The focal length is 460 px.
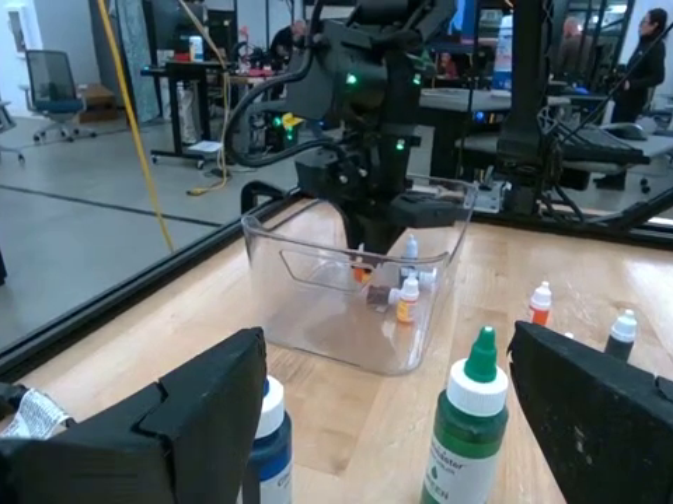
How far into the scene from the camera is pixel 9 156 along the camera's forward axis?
13.036 ft

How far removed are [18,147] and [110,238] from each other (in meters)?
2.306

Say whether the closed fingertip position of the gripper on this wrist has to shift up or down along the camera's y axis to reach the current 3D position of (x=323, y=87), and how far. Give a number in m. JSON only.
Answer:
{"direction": "up", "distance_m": 0.147}

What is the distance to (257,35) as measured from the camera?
3.943 m

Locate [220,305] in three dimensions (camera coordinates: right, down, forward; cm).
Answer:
(-11.6, 5.4, 45.5)

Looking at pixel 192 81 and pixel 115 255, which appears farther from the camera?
pixel 192 81

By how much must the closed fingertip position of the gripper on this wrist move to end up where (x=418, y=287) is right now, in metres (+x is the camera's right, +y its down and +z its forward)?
(0.047, 0.005, 0.216)

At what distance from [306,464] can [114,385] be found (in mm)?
164

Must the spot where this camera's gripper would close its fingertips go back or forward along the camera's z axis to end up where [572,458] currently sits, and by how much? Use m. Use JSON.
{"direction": "back", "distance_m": 0.029}

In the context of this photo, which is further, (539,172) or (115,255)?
(115,255)

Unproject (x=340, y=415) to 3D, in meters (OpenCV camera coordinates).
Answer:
(0.003, 0.117, 0.325)

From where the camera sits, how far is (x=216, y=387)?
0.075 m

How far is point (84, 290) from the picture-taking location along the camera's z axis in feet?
6.692

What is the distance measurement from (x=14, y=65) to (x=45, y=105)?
2.473 feet

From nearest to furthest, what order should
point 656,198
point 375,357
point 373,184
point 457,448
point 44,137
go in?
point 457,448, point 375,357, point 373,184, point 656,198, point 44,137

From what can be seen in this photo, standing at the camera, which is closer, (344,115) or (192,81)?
(344,115)

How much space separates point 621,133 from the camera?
1.068 meters

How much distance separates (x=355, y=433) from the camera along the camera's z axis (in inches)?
12.19

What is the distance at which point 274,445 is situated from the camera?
206 millimetres

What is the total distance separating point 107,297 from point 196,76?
342.4cm

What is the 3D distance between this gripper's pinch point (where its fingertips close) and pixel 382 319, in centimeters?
23.5

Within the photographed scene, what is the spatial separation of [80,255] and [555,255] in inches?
93.65

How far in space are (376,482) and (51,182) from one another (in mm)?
3785

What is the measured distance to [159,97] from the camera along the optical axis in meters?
4.198

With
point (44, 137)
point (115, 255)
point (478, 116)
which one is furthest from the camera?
point (44, 137)

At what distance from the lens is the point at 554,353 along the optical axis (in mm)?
85

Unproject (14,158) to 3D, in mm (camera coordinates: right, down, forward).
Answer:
(-2748, -795, 3887)
